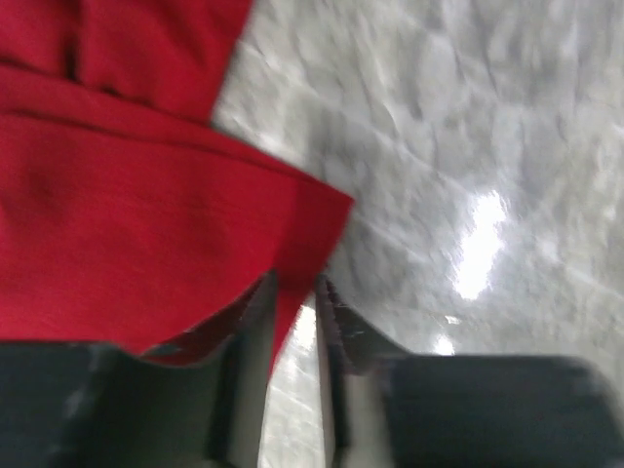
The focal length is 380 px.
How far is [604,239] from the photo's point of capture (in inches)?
5.11

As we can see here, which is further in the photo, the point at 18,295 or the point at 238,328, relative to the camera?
the point at 18,295

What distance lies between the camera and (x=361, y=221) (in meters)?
0.145

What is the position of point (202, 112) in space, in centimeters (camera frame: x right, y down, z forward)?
(-4.0, -4.6, 14.0)

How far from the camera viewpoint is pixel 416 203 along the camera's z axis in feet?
0.455

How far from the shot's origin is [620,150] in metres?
0.122

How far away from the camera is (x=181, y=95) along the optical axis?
13.6 cm

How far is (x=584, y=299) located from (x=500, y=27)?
0.098m

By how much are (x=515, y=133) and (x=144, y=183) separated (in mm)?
131

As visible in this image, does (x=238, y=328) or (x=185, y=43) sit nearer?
(x=238, y=328)

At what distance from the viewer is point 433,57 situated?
125 millimetres

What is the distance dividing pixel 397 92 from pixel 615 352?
12.4 centimetres

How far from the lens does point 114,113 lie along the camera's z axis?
0.136 meters

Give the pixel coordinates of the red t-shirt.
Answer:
(127,223)

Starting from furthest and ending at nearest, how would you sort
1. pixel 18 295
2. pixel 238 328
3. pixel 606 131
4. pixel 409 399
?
pixel 18 295, pixel 606 131, pixel 238 328, pixel 409 399

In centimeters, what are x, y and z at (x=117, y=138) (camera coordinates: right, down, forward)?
(-7.0, -3.5, 13.7)

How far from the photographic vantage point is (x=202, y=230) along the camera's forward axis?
145 millimetres
